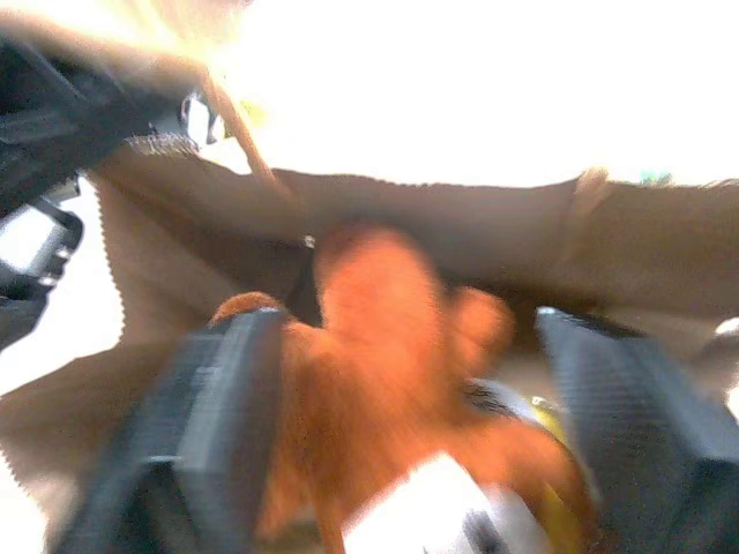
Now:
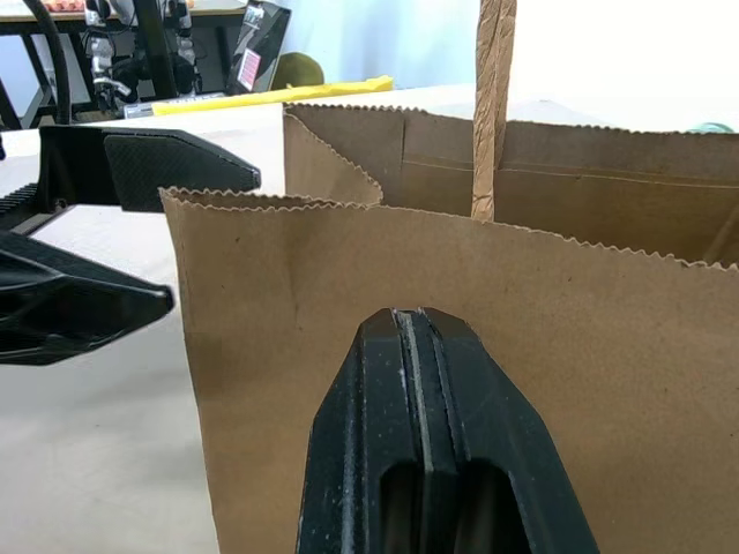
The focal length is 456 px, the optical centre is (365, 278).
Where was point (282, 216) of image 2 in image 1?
moved
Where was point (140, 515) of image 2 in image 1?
out of view
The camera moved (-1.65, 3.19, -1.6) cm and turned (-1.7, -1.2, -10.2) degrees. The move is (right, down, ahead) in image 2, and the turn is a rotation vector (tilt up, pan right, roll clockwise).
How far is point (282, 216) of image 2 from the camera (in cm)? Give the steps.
Same point in image 1: it moved, so can't triangulate
Depth by eye ≈ 9.8 cm
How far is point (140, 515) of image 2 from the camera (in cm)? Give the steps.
Same point in image 1: out of view, so can't triangulate
Depth by eye ≈ 17.2 cm
